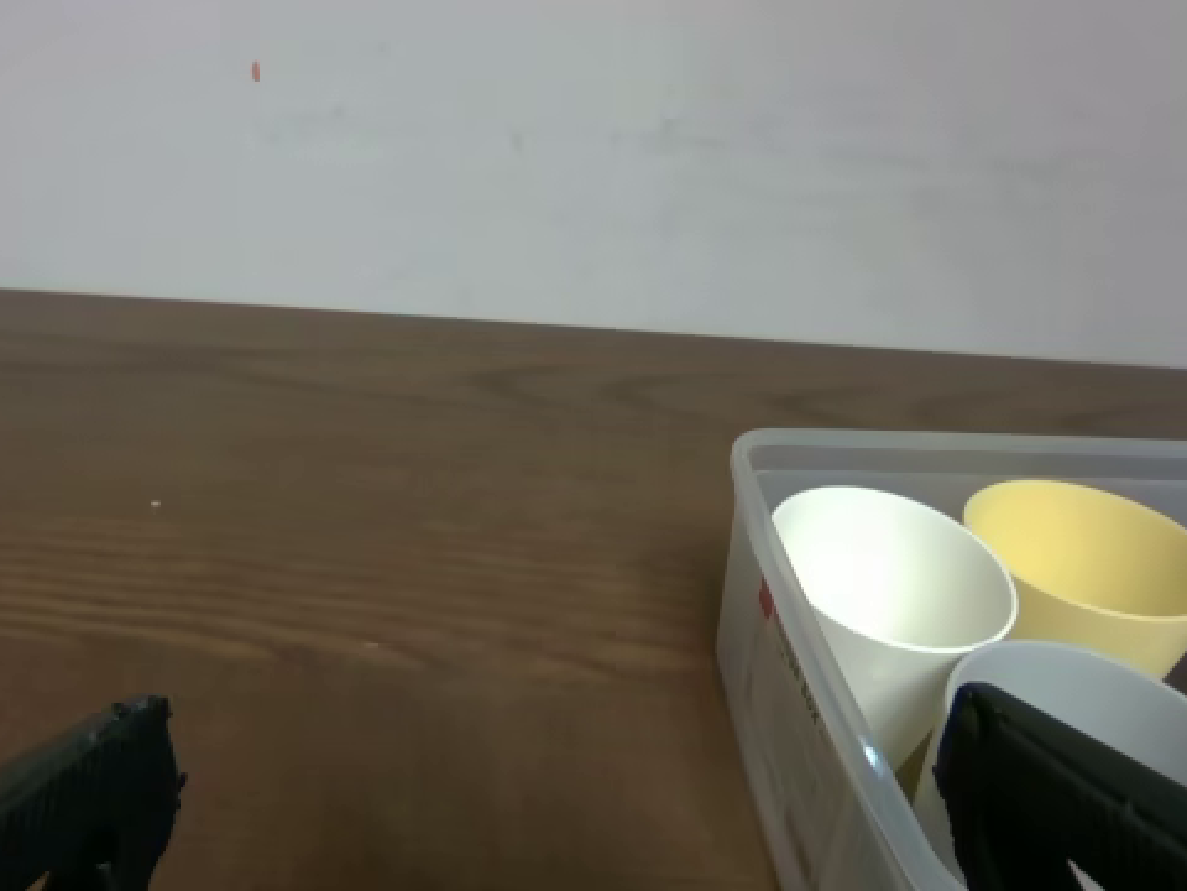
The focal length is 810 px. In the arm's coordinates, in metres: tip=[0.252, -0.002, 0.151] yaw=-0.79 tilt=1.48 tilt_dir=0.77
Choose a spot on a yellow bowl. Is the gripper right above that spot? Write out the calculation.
Yellow bowl: at (1121, 580)
Where the gripper would land: below the image
Offset right in the image ≈ 0.214 m
Offset up in the image ≈ 0.152 m
Image right, in the arm's axes = (cos(yaw), sin(yaw)) = (cos(-0.79), sin(-0.79)) = (0.704, -0.710)
Image up, in the arm's axes = (-sin(yaw), cos(yaw)) = (0.710, 0.704)
Move = offset right × image right + offset up × image up = 0.214 × (0.704, -0.710) + 0.152 × (0.710, 0.704) = (0.259, -0.045) m
New position = tip + move = (0.252, -0.002) + (0.259, -0.045) = (0.511, -0.047) m
Distance to move = √(0.259² + (-0.045)²) = 0.263 m
Lined up (within 0.02 m)? 0.263 ≥ 0.02, so no
